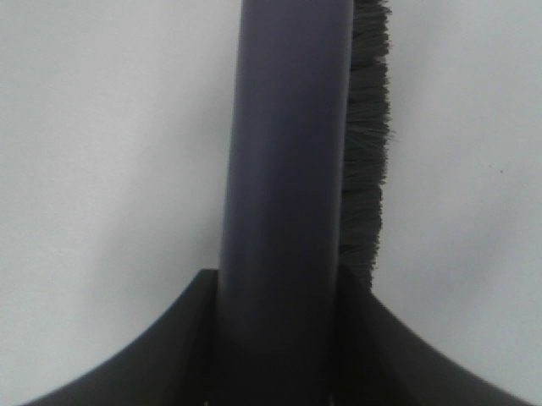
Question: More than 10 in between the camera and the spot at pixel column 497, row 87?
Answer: no

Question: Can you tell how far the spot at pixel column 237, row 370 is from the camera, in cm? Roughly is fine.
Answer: 10 cm from the camera.

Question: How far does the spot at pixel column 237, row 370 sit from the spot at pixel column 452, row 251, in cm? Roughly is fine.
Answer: Looks like 14 cm.

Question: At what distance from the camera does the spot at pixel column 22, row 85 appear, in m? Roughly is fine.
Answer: Around 0.16 m.

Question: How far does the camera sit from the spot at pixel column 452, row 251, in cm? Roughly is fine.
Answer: The spot at pixel column 452, row 251 sits about 20 cm away.

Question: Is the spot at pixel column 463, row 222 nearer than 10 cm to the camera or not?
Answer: no

